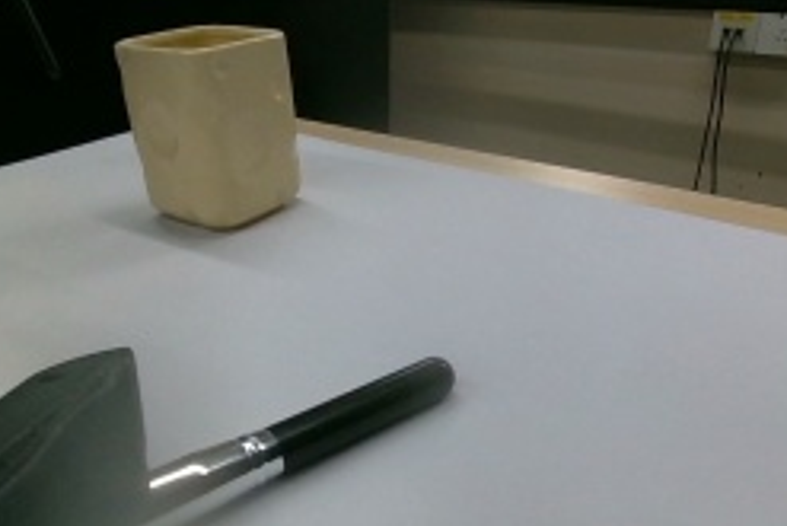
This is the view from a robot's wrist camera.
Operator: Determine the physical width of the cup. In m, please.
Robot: Something like 0.095 m.
